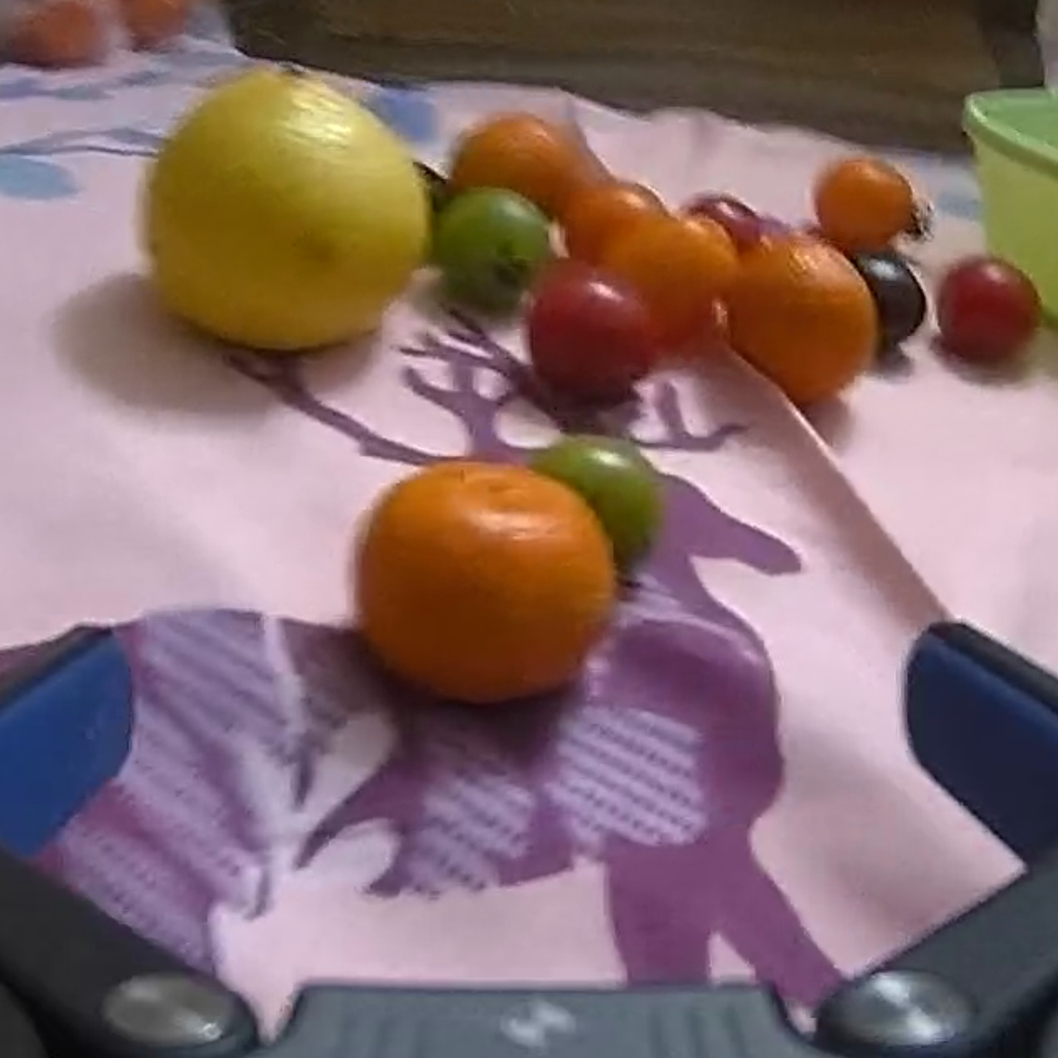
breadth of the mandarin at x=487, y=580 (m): 0.040
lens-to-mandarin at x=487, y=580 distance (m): 0.176
